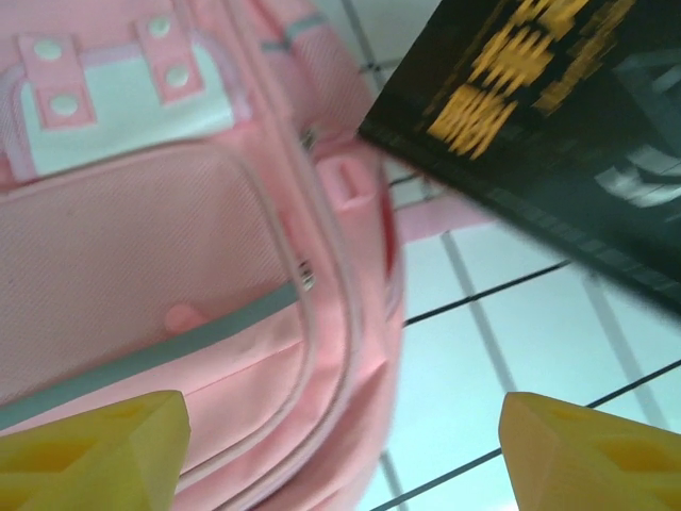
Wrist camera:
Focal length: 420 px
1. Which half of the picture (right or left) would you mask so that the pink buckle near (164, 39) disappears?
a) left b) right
a
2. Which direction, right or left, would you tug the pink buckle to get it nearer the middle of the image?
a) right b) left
a
